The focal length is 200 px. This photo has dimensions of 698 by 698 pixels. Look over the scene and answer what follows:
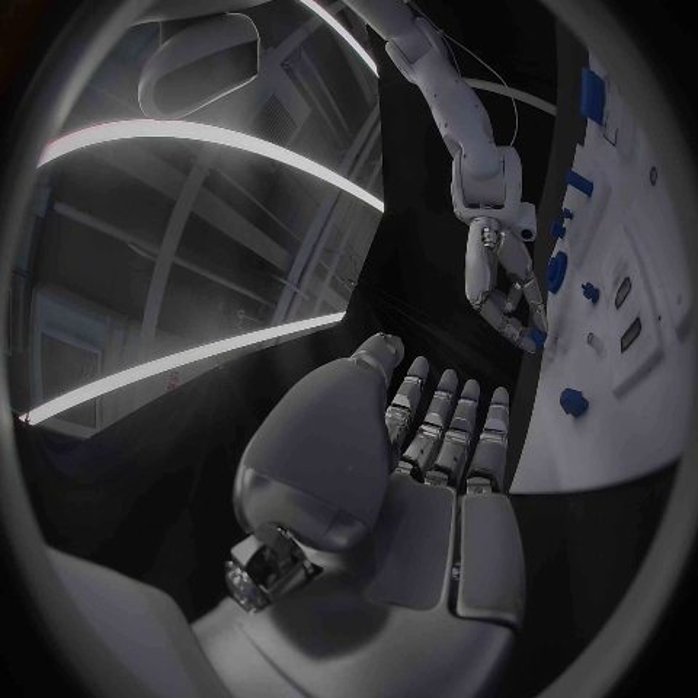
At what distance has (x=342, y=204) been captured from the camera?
8.790ft

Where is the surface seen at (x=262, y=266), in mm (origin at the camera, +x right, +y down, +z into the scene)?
(-1025, -766, 2069)

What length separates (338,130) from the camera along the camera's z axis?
2.082 m

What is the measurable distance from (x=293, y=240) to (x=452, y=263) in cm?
191.1

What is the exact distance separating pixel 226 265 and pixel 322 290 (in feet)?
4.871

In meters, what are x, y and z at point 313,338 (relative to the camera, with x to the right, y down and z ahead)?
(-0.238, -0.061, 1.208)

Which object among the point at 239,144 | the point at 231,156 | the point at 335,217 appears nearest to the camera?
the point at 239,144

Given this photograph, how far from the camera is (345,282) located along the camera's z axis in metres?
3.324

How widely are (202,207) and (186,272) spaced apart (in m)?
0.505

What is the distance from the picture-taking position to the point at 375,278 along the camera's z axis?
1433mm

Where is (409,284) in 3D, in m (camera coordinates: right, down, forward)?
(0.385, -0.359, 1.289)

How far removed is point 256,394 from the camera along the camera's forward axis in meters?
0.788

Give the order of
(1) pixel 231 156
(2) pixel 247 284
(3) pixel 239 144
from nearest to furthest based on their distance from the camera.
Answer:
(3) pixel 239 144
(1) pixel 231 156
(2) pixel 247 284

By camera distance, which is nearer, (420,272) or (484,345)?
(484,345)

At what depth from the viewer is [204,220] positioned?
136.7 cm

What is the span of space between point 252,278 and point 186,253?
2.517ft

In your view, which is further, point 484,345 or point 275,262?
point 275,262

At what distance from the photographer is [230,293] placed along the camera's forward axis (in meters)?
1.877

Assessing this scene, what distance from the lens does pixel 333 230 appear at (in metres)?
2.735

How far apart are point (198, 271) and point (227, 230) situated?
1.376 feet

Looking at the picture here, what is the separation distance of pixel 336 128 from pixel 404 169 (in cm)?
170.0

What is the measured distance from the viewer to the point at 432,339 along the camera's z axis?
113.2cm

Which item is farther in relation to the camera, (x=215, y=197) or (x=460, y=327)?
(x=215, y=197)
